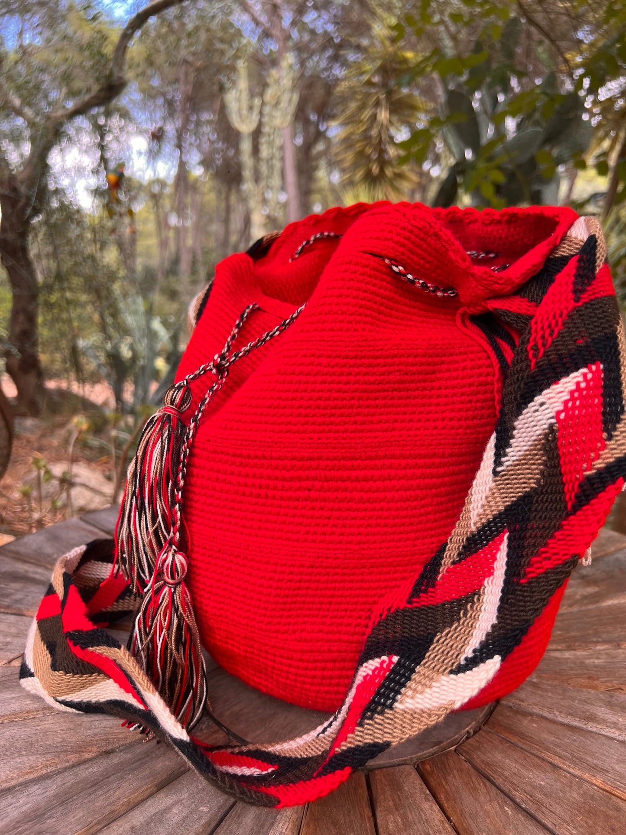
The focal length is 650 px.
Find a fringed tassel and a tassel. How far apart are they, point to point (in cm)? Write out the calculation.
Fringed tassel: pixel (152, 491), depth: about 35.4 cm
Tassel: pixel (163, 534), depth: about 35.4 cm
Offset in the image plane: about 2.4 cm
Depth offset = 35.4 - 35.4 = 0.0 cm
Total distance = sqrt(offset in the image plane^2 + depth offset^2) = sqrt(2.4^2 + 0.0^2) = 2.4 cm
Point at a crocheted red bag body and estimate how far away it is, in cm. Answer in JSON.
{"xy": [340, 430], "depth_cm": 33.9}
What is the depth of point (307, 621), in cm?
33.4
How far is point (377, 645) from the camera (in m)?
0.309
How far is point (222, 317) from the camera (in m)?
0.393
